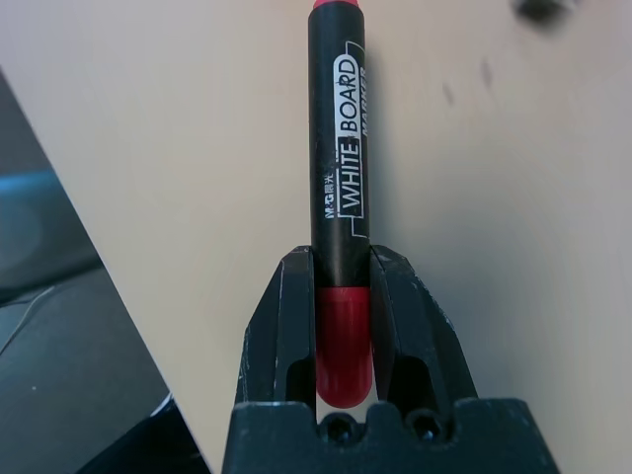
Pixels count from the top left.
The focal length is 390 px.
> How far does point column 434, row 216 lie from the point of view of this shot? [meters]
0.150 metres
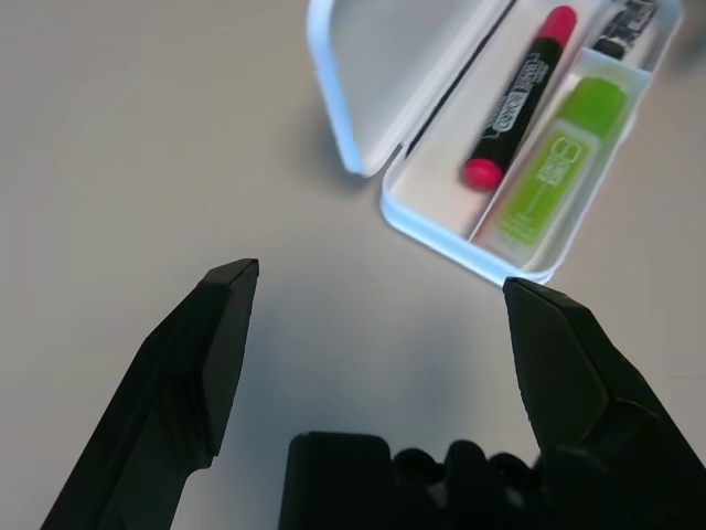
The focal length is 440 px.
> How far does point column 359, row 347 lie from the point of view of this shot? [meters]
0.184 metres
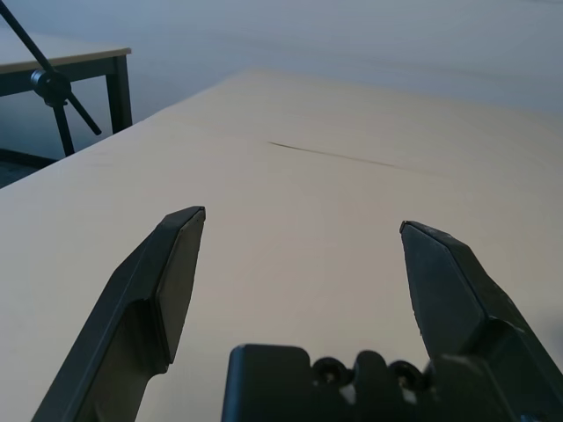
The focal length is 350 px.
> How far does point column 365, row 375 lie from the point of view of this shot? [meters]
0.063 metres
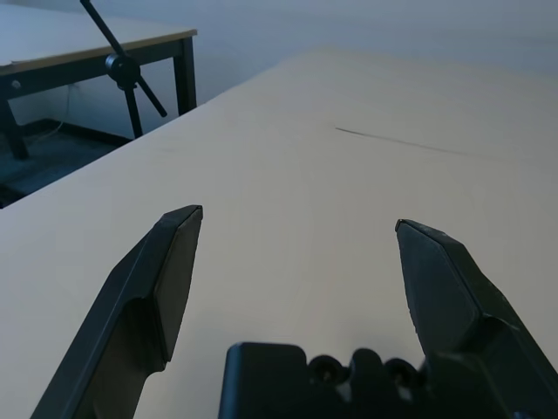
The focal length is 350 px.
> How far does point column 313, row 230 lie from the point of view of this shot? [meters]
0.241 metres
